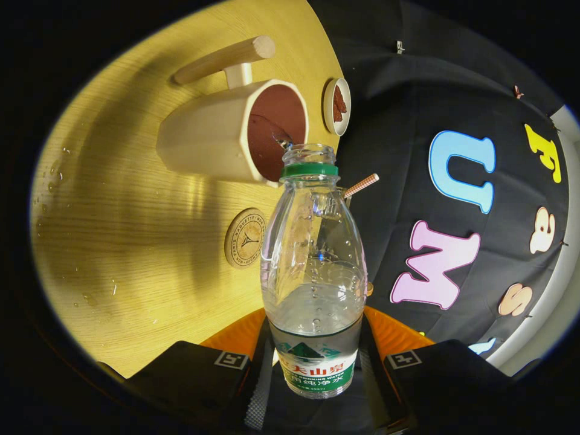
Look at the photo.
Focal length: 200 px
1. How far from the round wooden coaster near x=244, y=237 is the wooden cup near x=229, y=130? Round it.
0.20 metres
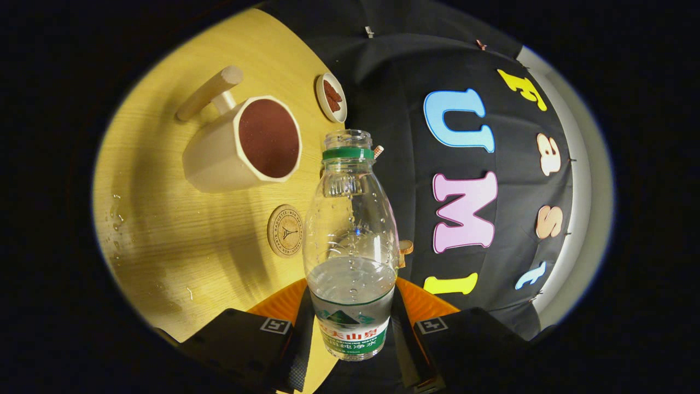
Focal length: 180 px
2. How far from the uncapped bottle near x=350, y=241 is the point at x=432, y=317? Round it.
0.07 metres
